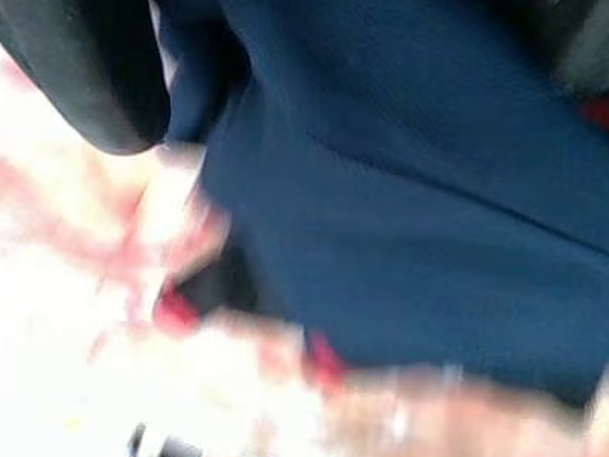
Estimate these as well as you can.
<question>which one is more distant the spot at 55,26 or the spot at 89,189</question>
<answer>the spot at 89,189</answer>
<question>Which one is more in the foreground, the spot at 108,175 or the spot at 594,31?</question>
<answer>the spot at 594,31</answer>
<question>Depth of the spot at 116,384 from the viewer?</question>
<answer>roughly 51.7 centimetres</answer>
